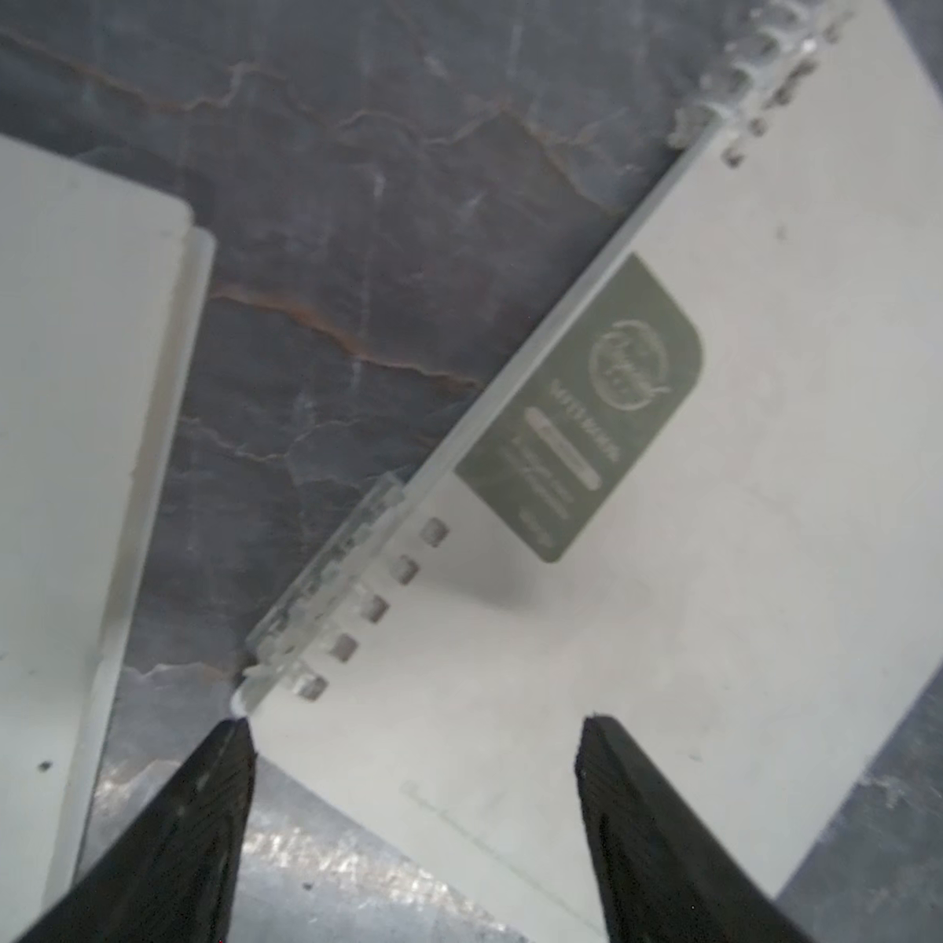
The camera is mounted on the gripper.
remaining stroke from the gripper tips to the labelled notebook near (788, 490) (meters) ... 0.06
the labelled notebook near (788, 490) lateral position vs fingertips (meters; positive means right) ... 0.10
